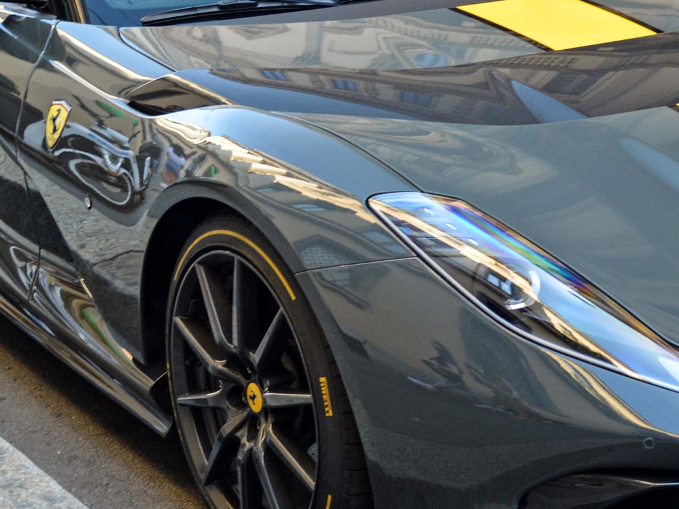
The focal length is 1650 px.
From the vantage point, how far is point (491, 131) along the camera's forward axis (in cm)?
306

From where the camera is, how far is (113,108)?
3.42 m

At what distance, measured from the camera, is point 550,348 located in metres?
2.60

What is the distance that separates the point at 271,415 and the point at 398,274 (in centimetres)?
50

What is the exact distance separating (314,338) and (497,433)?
15.9 inches

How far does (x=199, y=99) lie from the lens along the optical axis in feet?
10.7

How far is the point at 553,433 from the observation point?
2574mm

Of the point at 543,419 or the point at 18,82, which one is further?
the point at 18,82

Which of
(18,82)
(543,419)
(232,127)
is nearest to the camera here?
(543,419)

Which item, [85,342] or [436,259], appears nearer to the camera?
[436,259]

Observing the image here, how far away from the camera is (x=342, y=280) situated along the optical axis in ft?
9.20

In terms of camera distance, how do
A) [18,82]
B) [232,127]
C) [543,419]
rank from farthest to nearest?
[18,82] > [232,127] > [543,419]

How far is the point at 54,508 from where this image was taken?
11.3 ft

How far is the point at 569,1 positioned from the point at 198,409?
4.26ft

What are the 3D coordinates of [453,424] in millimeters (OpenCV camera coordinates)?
(185, 275, 2664)

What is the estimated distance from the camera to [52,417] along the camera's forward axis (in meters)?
3.96

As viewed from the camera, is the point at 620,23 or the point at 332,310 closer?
the point at 332,310

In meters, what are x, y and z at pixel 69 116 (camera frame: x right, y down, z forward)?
(-0.58, -0.30, 3.56)

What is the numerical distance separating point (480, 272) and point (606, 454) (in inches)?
14.5

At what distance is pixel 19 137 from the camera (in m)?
3.75

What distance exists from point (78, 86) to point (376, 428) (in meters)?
1.18

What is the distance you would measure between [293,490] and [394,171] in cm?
65

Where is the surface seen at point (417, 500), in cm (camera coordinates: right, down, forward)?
(13, 41, 276)
